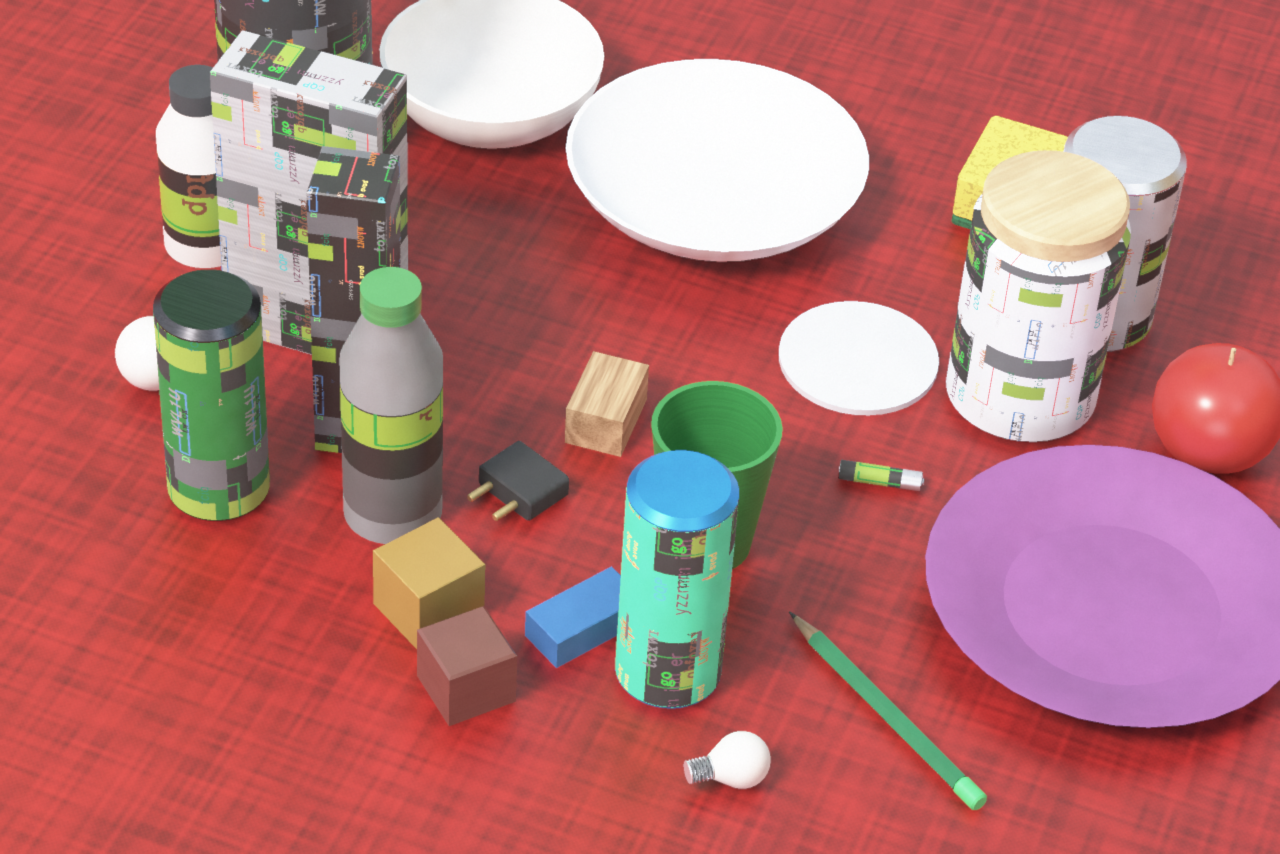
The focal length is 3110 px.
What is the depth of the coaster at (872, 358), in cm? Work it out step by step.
Real size ~ 8.8 cm
Opposite edges: (779, 358), (937, 358)
Size in pixels = 937 - 779 = 158 px
Distance = focal length * real size / size in pixels = 3110 * 8.8 / 158 = 173.2 cm
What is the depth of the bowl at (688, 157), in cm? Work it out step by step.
Real size ~ 17.4 cm
Opposite edges: (566, 147), (867, 172)
Size in pixels = sqrt((867 - 566)**2 + (172 - 147)**2) = 302 px
Distance = focal length * real size / size in pixels = 3110 * 17.4 / 302 = 179.2 cm
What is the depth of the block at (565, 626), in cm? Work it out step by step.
Real size ~ 4.8 cm
Opposite edges: (533, 643), (618, 599)
Size in pixels = sqrt((618 - 533)**2 + (643 - 599)**2) = 96 px
Distance = focal length * real size / size in pixels = 3110 * 4.8 / 96 = 155.5 cm
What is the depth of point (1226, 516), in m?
1.626
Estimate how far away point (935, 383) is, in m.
1.713
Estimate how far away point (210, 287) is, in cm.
154.1
